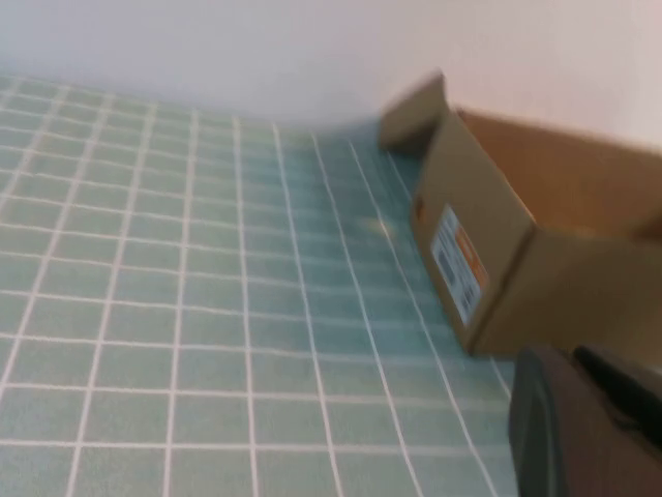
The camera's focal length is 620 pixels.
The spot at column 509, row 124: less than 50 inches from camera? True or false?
true
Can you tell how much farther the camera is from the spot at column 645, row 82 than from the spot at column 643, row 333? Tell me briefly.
Just about 12.0 inches.
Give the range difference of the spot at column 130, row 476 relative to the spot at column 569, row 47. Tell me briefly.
-16.3 inches, approximately.
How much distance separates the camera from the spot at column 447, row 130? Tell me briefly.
The depth is 21.3 inches.
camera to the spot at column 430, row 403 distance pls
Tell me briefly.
Approximately 16.5 inches.
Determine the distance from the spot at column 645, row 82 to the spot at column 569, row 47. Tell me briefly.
It comes to 4.9 inches.
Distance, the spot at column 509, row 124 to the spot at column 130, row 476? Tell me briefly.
My estimate is 17.5 inches.
